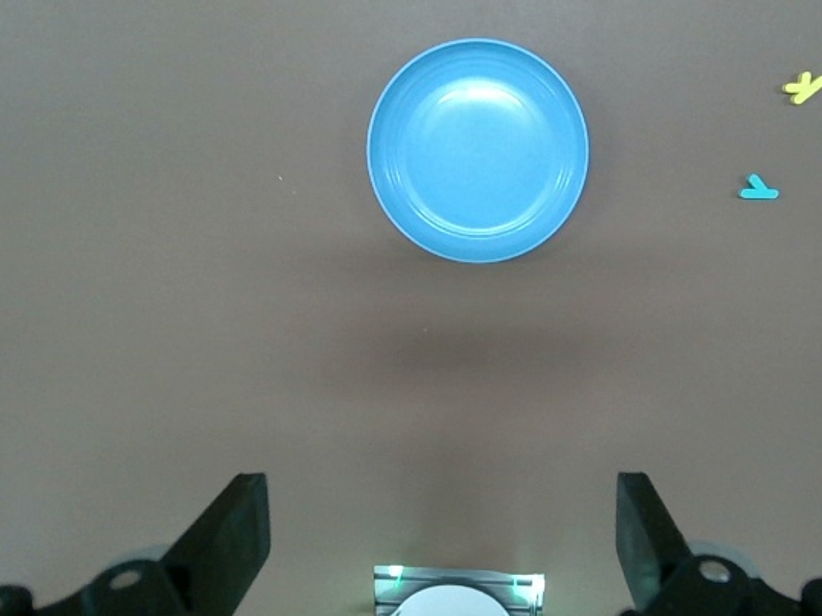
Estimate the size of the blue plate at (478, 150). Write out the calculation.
True size: about 19.6 cm
Endpoints: (478, 40), (478, 263)
Apparent size = 263 - 40 = 223 px
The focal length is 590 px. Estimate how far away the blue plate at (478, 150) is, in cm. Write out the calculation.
Distance = focal length * true size / apparent size = 590 * 19.6 / 223 = 51.9 cm
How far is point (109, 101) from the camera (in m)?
0.55
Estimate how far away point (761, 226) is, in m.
0.56
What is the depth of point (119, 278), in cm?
58.8
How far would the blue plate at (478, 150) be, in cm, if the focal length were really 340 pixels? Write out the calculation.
Distance = focal length * true size / apparent size = 340 * 19.6 / 223 = 29.9 cm
